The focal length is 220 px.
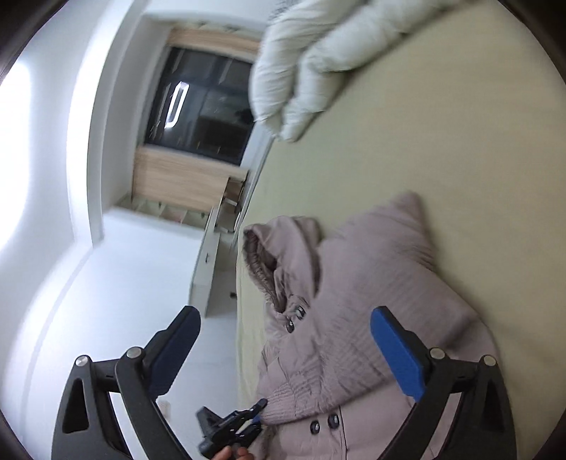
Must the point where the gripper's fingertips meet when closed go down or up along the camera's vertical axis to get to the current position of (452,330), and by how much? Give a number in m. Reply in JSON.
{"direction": "down", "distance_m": 0.032}

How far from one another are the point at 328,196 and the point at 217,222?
7.982ft

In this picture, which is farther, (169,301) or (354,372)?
(169,301)

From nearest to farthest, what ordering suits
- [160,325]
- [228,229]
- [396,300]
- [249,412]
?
[396,300]
[249,412]
[160,325]
[228,229]

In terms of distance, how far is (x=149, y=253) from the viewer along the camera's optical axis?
250.2 centimetres

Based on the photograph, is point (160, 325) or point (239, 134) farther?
point (239, 134)

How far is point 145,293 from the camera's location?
2.08 meters

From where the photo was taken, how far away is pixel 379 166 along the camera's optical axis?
13.02 inches

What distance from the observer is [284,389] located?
1.052ft

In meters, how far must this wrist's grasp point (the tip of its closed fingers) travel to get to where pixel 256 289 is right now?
0.76

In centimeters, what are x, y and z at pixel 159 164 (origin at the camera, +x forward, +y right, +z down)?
(276.3, -189.4, -118.5)

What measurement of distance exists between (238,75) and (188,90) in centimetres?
81.5

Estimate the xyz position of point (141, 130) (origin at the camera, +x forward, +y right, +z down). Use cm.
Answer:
(253.6, -223.0, -174.8)

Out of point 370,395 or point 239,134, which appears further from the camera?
point 239,134

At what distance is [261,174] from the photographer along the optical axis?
4.802 ft

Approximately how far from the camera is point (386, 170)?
31.0 cm

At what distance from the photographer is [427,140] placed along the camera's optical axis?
22.7 cm

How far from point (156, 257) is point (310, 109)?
270.6 centimetres

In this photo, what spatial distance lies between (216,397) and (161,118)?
148.02 inches

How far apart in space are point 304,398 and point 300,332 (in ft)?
0.36

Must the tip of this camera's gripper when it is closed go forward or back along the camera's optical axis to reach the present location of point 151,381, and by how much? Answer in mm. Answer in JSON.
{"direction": "back", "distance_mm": 72}

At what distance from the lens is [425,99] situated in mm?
227

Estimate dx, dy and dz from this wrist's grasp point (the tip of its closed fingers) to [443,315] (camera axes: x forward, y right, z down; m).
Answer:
(0.002, 0.126, 0.022)

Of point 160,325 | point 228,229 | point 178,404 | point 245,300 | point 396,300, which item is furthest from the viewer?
point 228,229

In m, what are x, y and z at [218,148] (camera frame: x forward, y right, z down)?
(3.069, -1.018, -1.454)

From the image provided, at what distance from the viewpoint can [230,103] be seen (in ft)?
9.05

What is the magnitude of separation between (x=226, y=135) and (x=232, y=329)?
2.74 m
